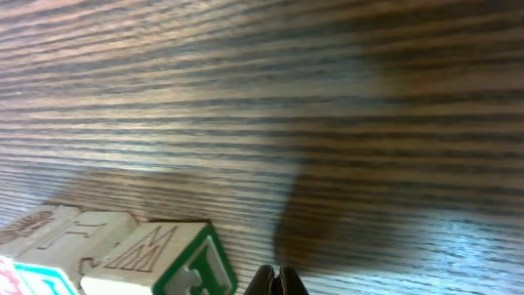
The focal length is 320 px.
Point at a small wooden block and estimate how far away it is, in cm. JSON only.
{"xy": [159, 286], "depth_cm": 8.5}
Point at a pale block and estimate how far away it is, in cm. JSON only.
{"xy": [54, 265], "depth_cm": 9.8}
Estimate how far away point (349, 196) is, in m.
0.079
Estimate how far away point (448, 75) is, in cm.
5.9
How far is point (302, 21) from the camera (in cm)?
6.4
